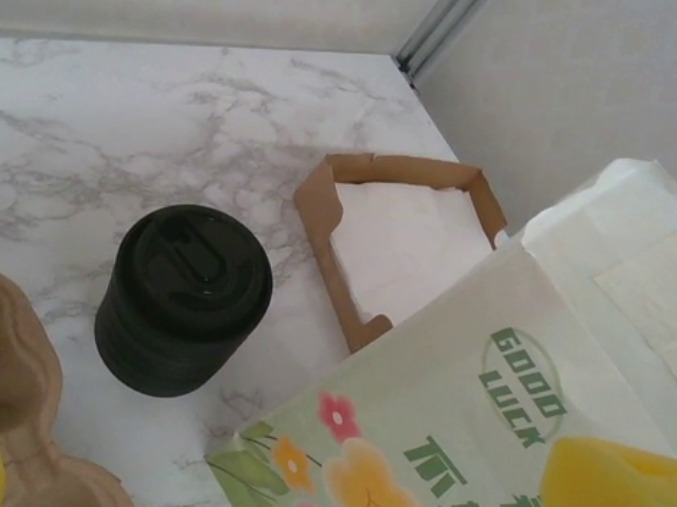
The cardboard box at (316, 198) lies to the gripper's right.
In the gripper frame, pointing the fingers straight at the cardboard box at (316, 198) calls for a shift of 1.3 inches right and 3.8 inches down.
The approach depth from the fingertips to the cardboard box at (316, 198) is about 15.0 inches.
